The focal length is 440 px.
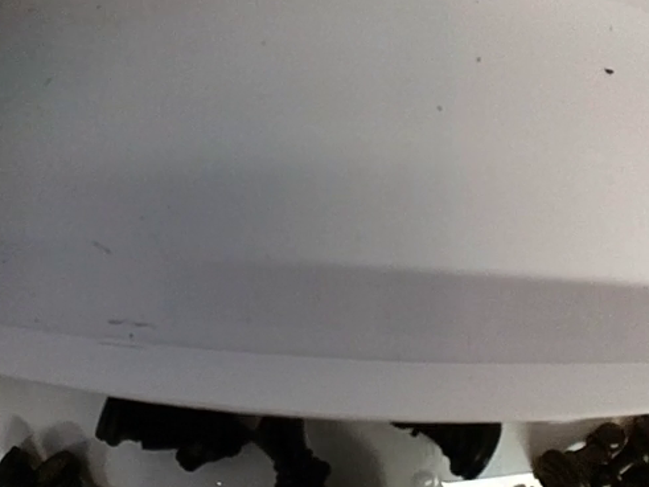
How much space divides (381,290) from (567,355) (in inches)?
1.89

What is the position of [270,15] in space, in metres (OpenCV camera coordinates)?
(-0.013, -0.053, 0.093)

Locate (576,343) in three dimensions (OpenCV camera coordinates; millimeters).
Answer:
(60, 23, 92)

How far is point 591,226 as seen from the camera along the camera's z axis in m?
0.092

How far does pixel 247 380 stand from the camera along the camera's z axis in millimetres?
88

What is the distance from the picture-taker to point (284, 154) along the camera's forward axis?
0.306 feet

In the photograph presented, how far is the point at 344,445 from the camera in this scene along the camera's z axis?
92 millimetres

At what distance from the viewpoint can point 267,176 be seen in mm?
93

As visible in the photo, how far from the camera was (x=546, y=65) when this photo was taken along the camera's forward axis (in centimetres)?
9.3

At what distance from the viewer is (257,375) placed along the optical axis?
3.51 inches

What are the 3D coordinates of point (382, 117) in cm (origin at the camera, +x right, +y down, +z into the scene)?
(1.2, -2.7, 9.3)

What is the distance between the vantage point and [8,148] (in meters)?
0.094

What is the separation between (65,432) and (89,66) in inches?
3.59

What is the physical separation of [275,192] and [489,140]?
0.048 meters

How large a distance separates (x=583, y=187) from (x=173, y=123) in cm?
9.5

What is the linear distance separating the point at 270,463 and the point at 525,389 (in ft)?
0.201

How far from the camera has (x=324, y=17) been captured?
9.3cm

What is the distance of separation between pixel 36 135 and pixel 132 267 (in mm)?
44
